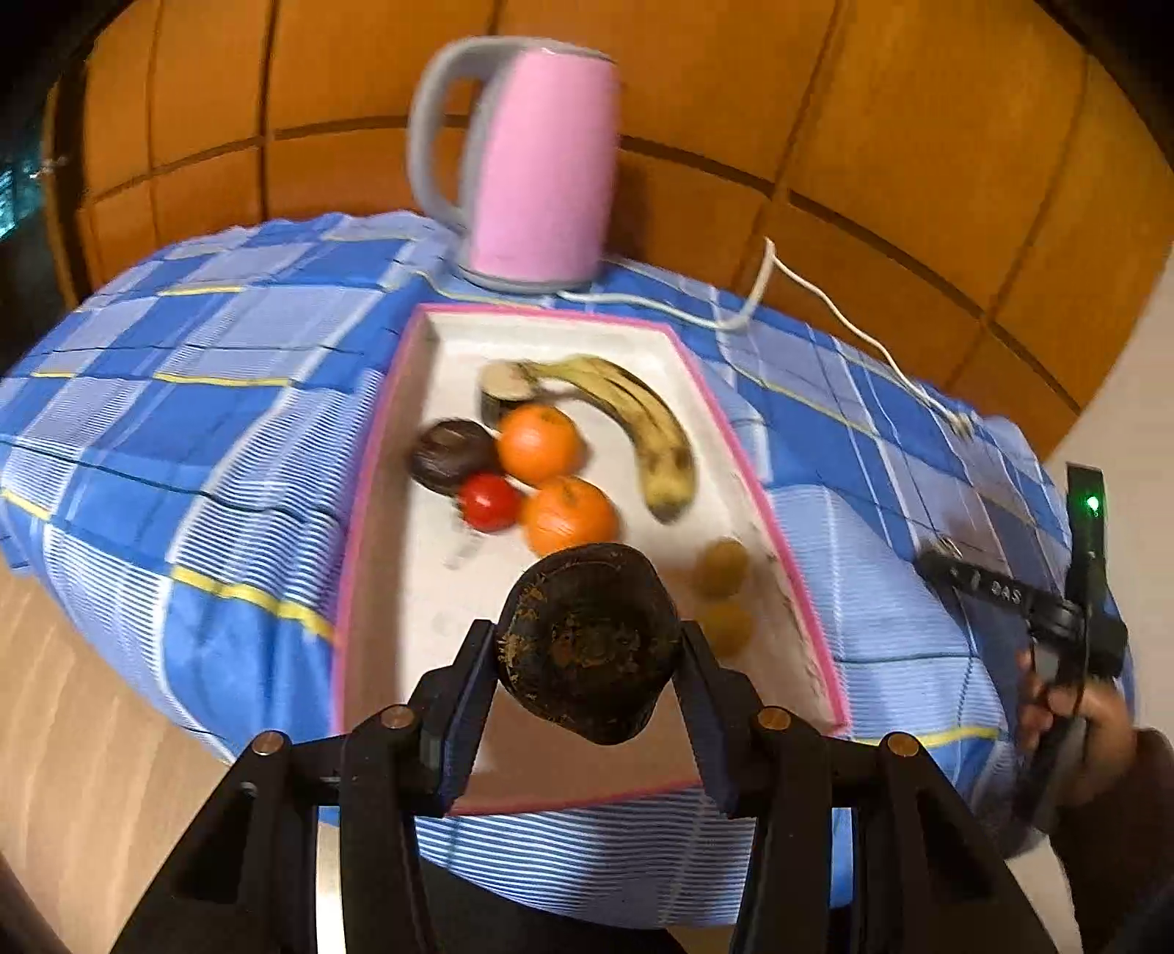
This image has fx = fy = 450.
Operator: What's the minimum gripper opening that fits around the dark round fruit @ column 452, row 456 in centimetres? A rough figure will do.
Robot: About 4 cm
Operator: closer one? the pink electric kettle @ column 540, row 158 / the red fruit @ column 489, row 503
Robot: The red fruit
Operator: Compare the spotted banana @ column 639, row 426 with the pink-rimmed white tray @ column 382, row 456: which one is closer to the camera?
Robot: The pink-rimmed white tray
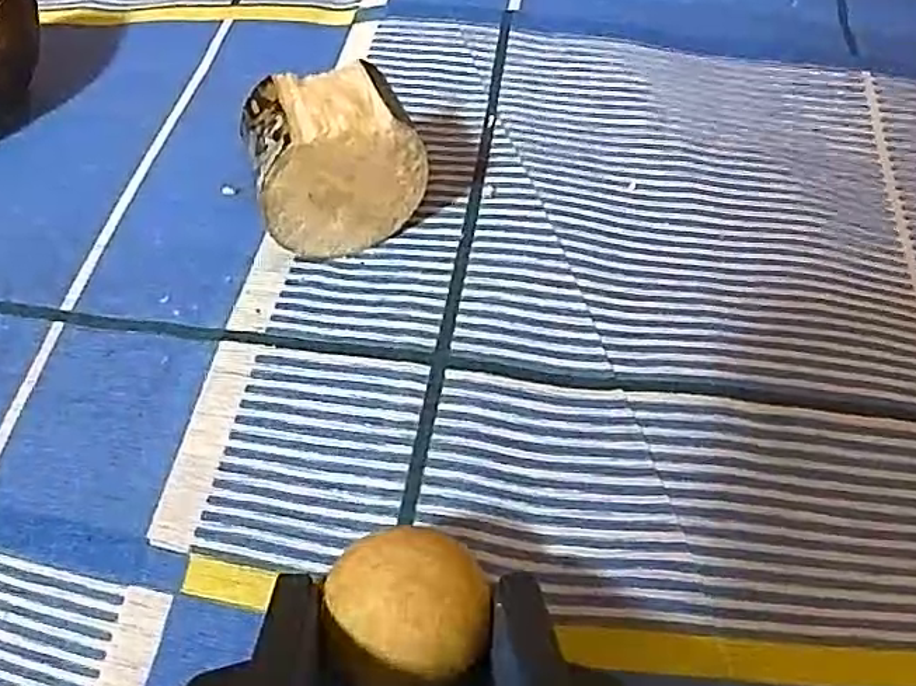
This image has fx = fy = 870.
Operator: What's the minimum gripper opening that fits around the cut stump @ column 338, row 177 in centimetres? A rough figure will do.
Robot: About 3 cm
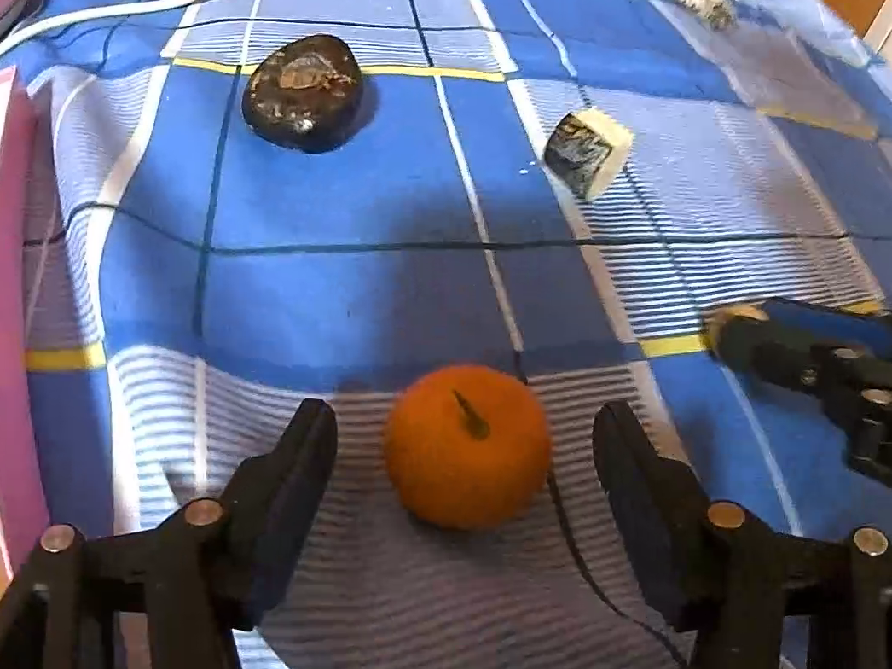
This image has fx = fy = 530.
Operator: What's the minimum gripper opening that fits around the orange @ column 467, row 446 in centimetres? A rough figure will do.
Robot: About 4 cm
